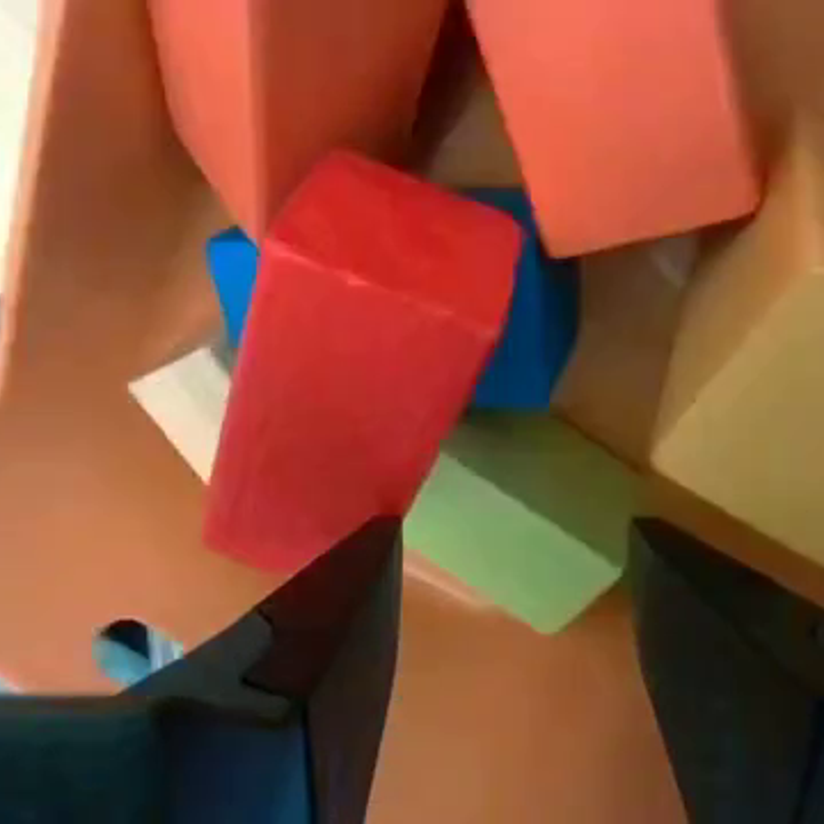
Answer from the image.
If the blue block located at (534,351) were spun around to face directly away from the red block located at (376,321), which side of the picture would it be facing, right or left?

Right

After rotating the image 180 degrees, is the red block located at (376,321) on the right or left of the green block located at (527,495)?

Right

